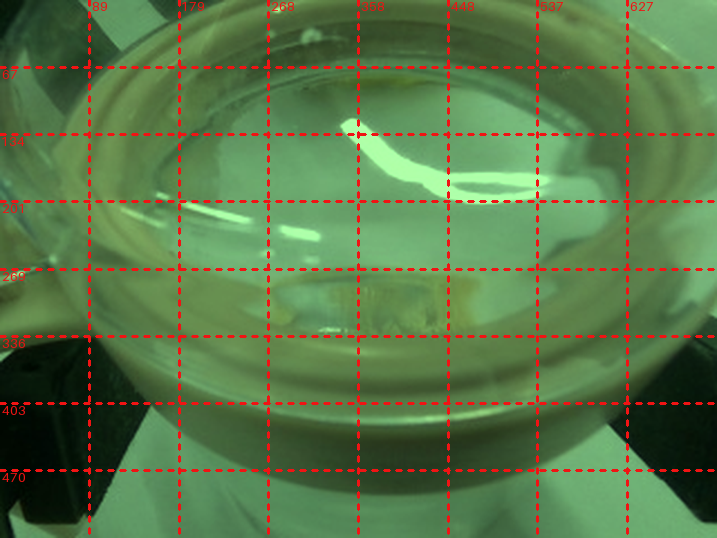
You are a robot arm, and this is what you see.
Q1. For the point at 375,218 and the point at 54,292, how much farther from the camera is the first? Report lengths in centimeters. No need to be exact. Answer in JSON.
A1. {"result_cm": 11}

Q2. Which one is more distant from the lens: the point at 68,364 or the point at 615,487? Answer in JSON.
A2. {"result": "point at 615,487"}

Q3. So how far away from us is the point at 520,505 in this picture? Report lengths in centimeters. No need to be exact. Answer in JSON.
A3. {"result_cm": 11}

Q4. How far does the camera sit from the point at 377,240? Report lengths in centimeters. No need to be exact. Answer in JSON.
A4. {"result_cm": 18}

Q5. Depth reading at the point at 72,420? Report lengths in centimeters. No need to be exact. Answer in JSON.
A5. {"result_cm": 6}

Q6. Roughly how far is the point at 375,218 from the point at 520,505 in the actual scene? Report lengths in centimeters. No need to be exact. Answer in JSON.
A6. {"result_cm": 11}

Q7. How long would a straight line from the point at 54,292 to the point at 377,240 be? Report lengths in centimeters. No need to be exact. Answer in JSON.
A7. {"result_cm": 12}

